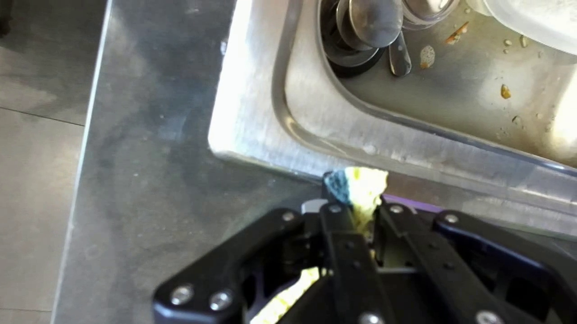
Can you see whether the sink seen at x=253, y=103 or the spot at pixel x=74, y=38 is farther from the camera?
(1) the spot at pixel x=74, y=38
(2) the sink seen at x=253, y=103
(1)
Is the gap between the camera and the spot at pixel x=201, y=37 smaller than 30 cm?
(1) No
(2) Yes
(2)
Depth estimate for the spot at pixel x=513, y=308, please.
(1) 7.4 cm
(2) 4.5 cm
(1)
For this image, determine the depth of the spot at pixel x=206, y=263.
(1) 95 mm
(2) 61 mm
(1)
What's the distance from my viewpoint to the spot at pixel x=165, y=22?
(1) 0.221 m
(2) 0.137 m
(2)
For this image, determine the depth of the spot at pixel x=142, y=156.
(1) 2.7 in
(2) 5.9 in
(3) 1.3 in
(2)
